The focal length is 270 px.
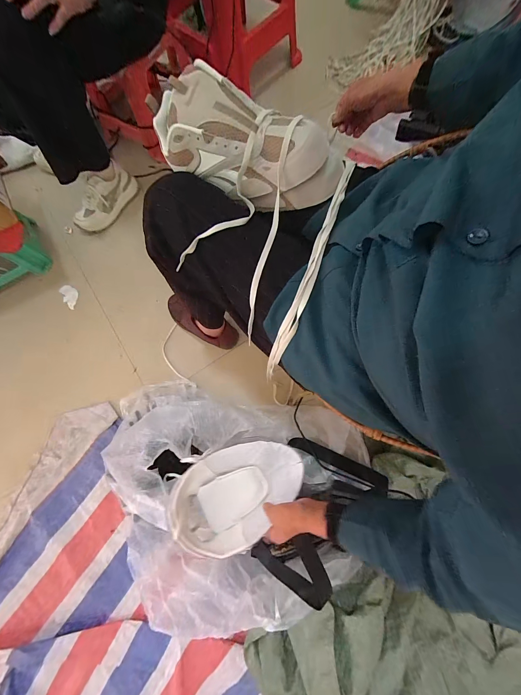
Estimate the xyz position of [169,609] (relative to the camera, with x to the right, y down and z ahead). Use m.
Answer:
(-0.180, 0.519, 0.534)

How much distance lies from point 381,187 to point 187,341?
63.9cm

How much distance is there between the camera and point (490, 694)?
1.757 feet

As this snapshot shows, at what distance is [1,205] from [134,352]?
0.480 metres

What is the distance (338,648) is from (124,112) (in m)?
1.509

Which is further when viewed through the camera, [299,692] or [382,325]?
[299,692]

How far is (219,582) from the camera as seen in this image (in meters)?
0.533

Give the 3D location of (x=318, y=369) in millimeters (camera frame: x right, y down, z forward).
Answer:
(77, 29, 355)

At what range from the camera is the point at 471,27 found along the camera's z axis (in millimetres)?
952

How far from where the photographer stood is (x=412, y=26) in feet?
3.003

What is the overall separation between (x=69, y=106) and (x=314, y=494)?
60.05 inches

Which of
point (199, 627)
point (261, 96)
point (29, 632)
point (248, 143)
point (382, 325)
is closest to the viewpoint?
point (382, 325)

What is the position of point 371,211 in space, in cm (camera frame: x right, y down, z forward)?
(13.5, -16.4, 32.7)

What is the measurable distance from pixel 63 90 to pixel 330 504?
146.9 centimetres

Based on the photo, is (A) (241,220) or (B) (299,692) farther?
(B) (299,692)

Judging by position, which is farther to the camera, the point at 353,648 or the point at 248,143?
the point at 353,648

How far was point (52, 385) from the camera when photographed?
0.837m

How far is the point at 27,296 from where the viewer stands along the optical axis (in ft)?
2.884

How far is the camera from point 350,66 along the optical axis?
3.052 feet

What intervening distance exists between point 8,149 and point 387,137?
134.7cm

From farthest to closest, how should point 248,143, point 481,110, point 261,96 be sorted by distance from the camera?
point 261,96 > point 481,110 > point 248,143

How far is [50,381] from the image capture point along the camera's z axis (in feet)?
2.743

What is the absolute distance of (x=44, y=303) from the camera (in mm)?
877
